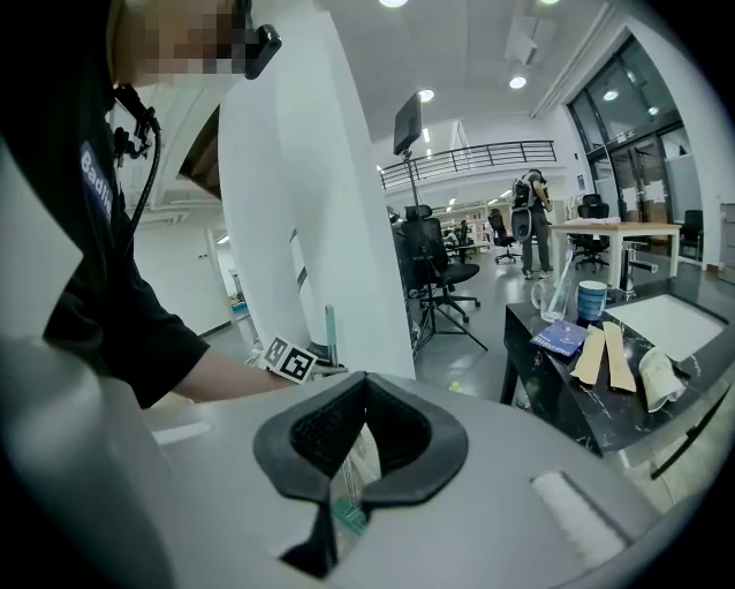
d_depth(point (502, 257), point (254, 146)) (metres): 2.4
measured distance point (368, 254) to point (457, 342) (metres): 1.2
d_depth(point (457, 342), point (368, 254)) (metres): 0.8
point (244, 357) z distance from camera (metres): 1.8
point (492, 224) distance to camera (metres): 3.1
